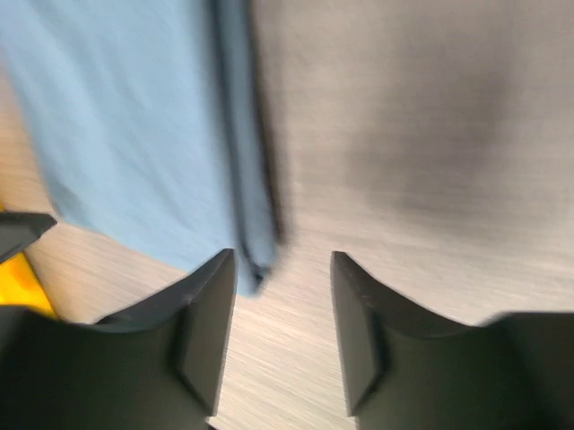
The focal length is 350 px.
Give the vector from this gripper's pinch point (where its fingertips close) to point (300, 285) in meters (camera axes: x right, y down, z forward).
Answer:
(0.010, 0.026, 0.069)

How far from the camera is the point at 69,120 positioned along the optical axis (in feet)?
0.811

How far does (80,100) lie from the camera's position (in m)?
0.229

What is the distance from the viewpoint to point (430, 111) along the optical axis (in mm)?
137

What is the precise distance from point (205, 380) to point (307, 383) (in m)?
0.180

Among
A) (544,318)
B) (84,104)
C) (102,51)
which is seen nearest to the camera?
(544,318)

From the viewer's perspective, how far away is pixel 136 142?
0.207 meters

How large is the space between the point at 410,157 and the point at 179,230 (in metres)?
0.141

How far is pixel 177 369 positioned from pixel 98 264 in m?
0.365

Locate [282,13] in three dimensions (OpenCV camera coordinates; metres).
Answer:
(-0.002, -0.089, 0.154)

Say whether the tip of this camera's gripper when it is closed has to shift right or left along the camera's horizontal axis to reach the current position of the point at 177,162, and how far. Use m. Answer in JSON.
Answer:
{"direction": "left", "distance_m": 0.057}

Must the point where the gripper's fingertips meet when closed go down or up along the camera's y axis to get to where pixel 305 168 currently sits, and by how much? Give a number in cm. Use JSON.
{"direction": "up", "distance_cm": 4.1}

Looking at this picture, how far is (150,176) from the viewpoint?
21.0 cm

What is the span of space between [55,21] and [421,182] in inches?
9.09

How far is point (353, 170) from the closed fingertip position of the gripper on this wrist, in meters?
0.054

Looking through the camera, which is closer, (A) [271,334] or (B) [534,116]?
(B) [534,116]

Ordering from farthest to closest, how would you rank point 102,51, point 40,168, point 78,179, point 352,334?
point 40,168 > point 78,179 > point 102,51 > point 352,334

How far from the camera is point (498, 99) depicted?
12.3cm

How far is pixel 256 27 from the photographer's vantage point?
0.537 feet

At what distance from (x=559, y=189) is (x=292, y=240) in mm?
127

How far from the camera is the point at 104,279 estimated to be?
0.393 metres

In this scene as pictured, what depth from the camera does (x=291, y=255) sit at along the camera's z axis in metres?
0.212

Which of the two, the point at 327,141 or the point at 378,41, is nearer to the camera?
the point at 378,41

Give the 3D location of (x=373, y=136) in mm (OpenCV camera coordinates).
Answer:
(37, -34, 154)

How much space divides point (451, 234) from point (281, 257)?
10.1cm

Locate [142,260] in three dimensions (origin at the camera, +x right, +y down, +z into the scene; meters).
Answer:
(-0.135, 0.042, 0.323)

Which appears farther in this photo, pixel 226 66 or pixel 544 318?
pixel 226 66
